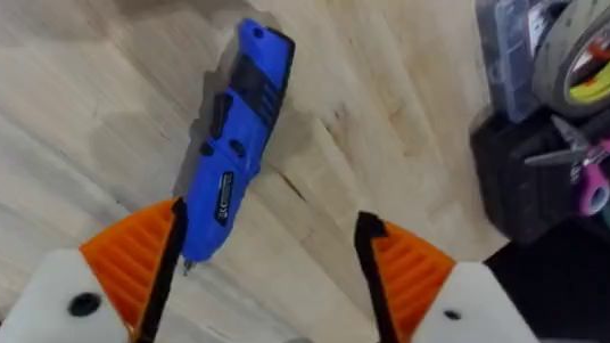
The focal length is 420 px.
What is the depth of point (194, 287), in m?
0.430
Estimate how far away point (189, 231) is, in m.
0.342
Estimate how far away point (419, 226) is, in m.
0.509
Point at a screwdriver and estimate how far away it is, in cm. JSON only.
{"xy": [236, 157], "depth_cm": 32.0}
